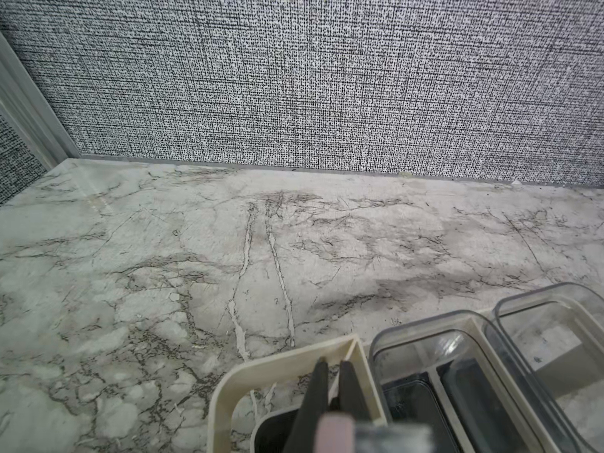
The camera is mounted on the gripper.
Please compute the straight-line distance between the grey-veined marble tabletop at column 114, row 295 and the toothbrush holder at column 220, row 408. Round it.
9 inches
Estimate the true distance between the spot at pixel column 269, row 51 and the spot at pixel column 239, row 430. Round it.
17 inches
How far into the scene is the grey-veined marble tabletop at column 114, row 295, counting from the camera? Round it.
11 inches
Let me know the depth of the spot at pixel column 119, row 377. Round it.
9 inches
